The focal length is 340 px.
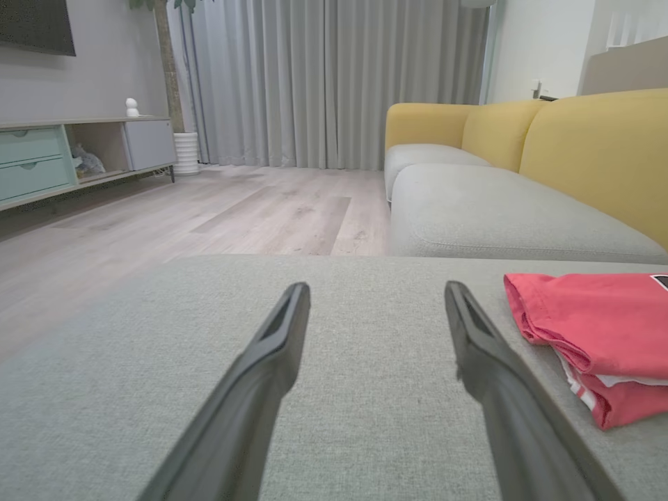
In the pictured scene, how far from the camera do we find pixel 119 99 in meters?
2.752

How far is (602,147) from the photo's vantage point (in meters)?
0.934

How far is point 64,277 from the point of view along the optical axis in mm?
1301

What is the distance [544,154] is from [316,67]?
2.789 meters

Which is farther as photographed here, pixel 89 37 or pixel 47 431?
pixel 89 37

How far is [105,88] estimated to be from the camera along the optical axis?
2617mm

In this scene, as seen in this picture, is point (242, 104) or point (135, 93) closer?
point (135, 93)

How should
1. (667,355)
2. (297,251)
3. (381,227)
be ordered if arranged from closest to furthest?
1. (667,355)
2. (297,251)
3. (381,227)

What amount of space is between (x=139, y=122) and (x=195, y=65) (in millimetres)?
1525

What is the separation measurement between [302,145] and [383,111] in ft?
3.031

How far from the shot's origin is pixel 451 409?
8.41 inches

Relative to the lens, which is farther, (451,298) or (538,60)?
(538,60)

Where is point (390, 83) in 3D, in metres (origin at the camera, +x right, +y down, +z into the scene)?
(0.572, -1.683, 3.412)

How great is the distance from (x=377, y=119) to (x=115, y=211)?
2.512 metres

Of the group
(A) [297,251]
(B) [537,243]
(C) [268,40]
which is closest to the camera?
(B) [537,243]

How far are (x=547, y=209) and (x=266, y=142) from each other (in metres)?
3.451

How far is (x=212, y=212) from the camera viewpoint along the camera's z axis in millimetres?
2099

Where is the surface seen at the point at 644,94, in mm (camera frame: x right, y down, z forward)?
(864, -440, 839)

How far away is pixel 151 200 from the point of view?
2.381 meters

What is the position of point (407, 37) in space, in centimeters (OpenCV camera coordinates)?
(70.6, -205.6, 324.5)

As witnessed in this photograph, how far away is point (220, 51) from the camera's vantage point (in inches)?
139.92

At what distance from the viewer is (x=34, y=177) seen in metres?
1.783

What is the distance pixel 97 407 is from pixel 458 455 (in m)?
0.243
